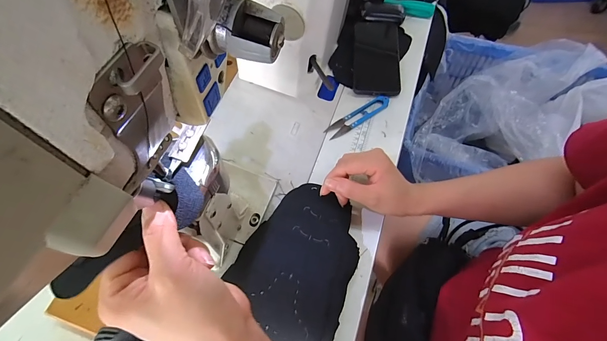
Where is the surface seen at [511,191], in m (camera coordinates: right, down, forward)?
(0.261, 0.027, 0.371)

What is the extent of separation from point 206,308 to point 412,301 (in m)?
0.359

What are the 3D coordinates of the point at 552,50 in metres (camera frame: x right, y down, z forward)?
(0.580, -0.279, 0.685)

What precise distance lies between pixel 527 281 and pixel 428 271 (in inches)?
9.14

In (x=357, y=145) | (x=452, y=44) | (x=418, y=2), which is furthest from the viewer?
(x=452, y=44)

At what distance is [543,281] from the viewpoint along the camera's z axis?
22.8cm

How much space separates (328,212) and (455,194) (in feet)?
0.529

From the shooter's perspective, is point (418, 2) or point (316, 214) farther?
point (418, 2)

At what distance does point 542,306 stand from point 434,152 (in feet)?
1.269

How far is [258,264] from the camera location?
0.329m

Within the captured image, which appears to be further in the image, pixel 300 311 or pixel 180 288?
pixel 300 311

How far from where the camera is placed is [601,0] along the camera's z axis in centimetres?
177.2

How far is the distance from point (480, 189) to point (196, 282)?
34.9cm

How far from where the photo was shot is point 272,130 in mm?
461

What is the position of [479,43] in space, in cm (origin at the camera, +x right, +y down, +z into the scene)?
(48.7, -35.1, 81.3)

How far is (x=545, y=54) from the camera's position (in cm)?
69.7

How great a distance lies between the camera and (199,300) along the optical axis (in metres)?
0.181

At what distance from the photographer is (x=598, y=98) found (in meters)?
0.628

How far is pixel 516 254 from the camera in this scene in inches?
10.33

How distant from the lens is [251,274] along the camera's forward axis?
1.070 feet

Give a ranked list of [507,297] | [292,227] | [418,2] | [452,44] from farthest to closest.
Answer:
1. [452,44]
2. [418,2]
3. [292,227]
4. [507,297]

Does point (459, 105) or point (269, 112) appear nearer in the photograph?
point (269, 112)

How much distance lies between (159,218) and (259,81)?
1.089 ft
